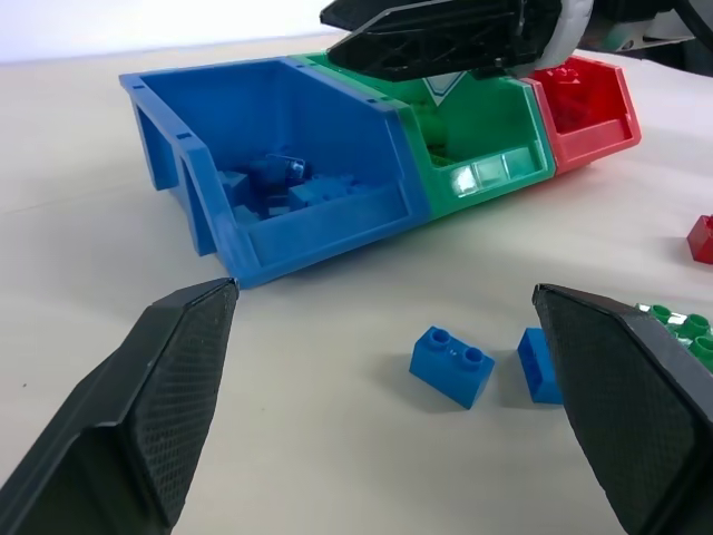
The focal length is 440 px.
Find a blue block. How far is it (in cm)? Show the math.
Location: (457, 368)
Edge pixels: (417, 343), (483, 386)
Size in the image = √((483 - 417)² + (386 - 343)²) = 79 px
True size ≈ 3.2 cm
Distance from the camera = focal length × true size / size in the image = 440 × 3.2 / 79 = 17.8 cm
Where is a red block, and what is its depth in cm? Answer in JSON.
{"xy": [702, 234], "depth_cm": 28.3}
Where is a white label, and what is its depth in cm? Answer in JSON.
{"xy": [439, 89], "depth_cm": 37.5}
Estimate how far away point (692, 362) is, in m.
0.064
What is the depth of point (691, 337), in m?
0.207
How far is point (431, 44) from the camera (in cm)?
18.7
